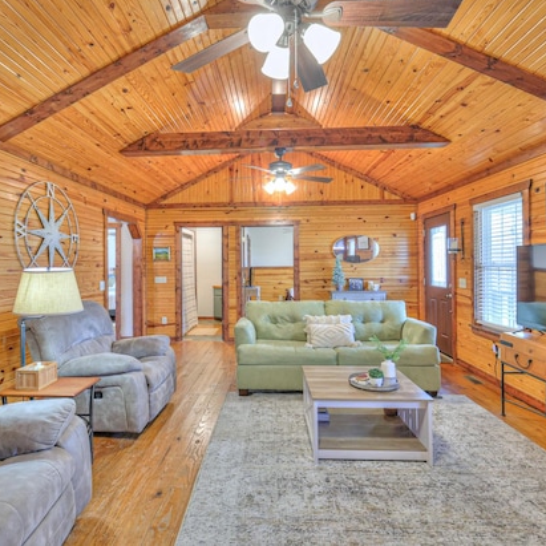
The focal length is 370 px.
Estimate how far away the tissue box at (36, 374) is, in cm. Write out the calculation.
Edge pixels: (14, 376), (57, 375)
Actual size ≈ 28.4 cm
Size in the image = √((57 - 14)² + (376 - 375)²) = 43 px
Depth = focal length × actual size / size in the image = 370 × 28.4 / 43 = 244.4 cm
